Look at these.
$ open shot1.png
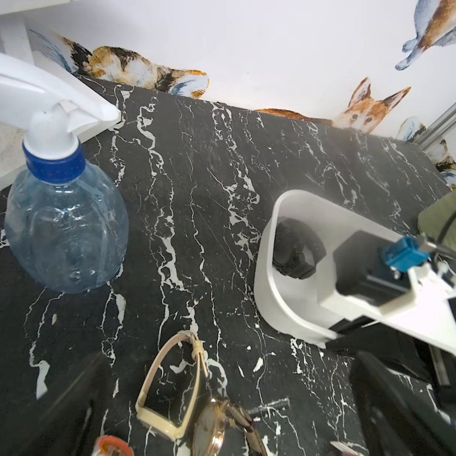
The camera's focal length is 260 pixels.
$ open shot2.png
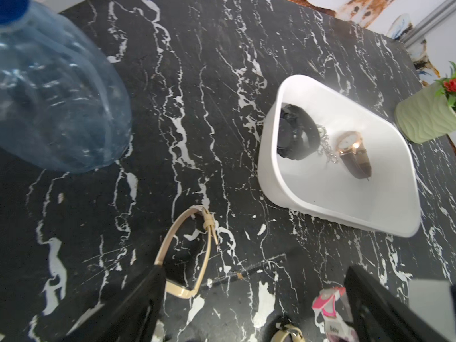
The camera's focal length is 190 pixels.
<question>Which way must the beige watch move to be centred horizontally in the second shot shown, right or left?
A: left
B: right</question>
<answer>A</answer>
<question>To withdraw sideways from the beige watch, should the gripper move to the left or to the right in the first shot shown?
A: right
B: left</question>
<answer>A</answer>
